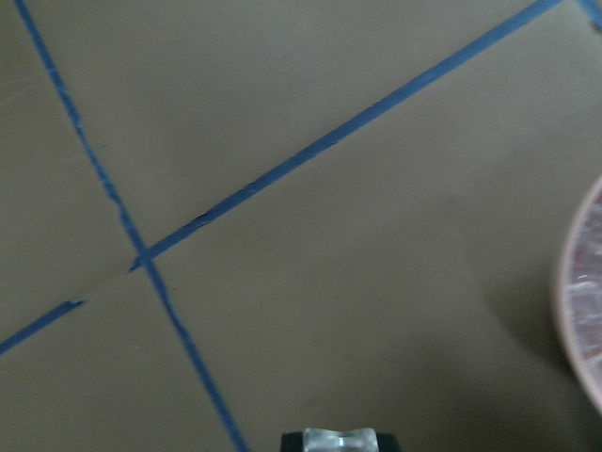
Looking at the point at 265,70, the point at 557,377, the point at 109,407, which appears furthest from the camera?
the point at 109,407

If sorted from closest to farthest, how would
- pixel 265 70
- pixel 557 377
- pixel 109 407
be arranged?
pixel 557 377 → pixel 265 70 → pixel 109 407

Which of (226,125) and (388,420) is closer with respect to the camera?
(388,420)

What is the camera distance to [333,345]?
0.348 metres

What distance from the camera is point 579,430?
0.305 meters

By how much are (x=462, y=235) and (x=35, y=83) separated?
419 mm

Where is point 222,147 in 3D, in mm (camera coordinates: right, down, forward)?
(-69, -66, 374)

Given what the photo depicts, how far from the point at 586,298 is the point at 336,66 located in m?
0.254

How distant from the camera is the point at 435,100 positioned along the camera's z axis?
0.334 meters

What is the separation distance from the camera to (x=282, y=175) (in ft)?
1.184

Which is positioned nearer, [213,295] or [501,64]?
[501,64]

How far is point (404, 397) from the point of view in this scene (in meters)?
0.334

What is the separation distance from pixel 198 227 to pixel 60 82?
0.662ft

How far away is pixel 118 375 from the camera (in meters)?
0.392

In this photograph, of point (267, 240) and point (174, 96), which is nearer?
point (267, 240)

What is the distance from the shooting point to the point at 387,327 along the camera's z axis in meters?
0.338

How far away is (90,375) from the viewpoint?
39.9 centimetres

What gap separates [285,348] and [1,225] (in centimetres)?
30.8

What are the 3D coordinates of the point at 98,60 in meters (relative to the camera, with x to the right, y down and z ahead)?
(-0.191, -0.153, 0.406)

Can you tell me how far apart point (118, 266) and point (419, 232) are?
0.869ft

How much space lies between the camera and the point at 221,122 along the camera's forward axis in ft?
1.231

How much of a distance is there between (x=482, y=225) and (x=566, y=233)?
0.057 meters

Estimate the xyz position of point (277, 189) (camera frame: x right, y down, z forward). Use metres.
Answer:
(-0.021, -0.029, 0.362)
